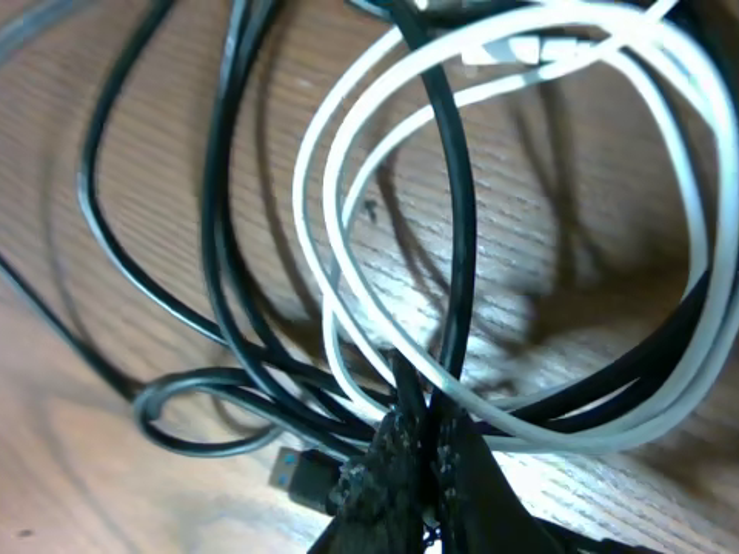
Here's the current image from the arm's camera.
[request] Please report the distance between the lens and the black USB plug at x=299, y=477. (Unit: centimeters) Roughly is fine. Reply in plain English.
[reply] From where the picture was taken, the black USB plug at x=299, y=477 is about 16 centimeters away.
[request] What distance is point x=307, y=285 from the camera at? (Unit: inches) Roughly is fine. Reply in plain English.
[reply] Looking through the camera, point x=307, y=285 is about 6 inches away.
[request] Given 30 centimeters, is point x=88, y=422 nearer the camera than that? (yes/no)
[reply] yes
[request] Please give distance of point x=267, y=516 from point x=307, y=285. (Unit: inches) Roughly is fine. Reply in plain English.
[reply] Measured in 3D, the distance from point x=267, y=516 to point x=307, y=285 is 3 inches.
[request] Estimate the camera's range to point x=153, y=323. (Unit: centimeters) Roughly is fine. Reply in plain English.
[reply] In this image, the depth of point x=153, y=323 is roughly 19 centimeters.
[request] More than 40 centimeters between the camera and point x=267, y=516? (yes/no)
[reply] no
